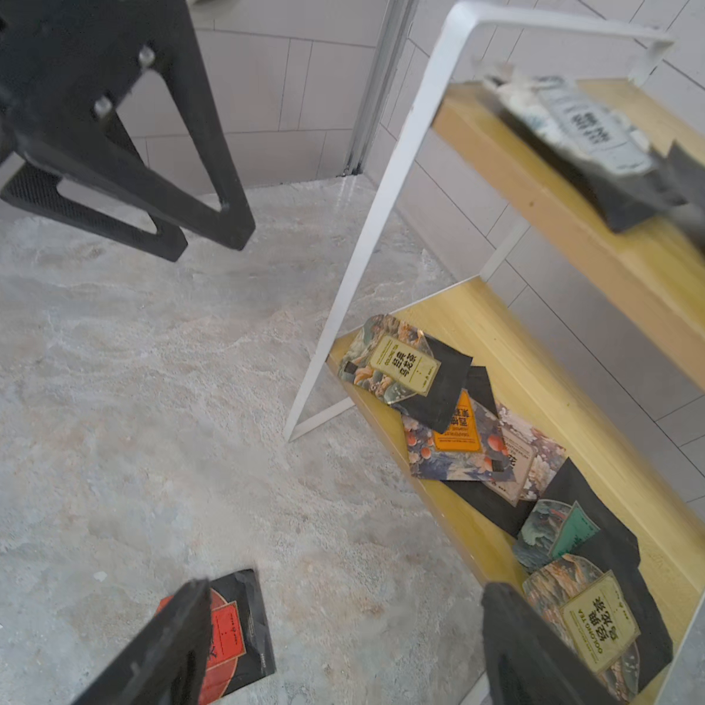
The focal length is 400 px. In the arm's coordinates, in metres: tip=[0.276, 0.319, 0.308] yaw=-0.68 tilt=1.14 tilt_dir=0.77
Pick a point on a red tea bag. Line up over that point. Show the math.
Red tea bag: pixel (241, 628)
Where the gripper would land: (248, 669)
Error right in the image ~ -0.010 m
Error up in the image ~ 0.027 m
Image right, in the arm's axes = (cos(yaw), sin(yaw)) = (cos(-0.68), sin(-0.68)) = (0.778, -0.629)
Image up, in the arm's axes = (-sin(yaw), cos(yaw)) = (0.629, 0.778)
Move = error right * image right + error up * image up = -0.010 * (0.778, -0.629) + 0.027 * (0.629, 0.778) = (0.009, 0.027) m
Target = tip + move = (0.276, 0.319) + (0.009, 0.027) = (0.285, 0.346) m
Distance to move = sqrt(0.009**2 + 0.027**2) = 0.028 m
Lined up to begin with (within 0.02 m)? 0.028 >= 0.02, so no
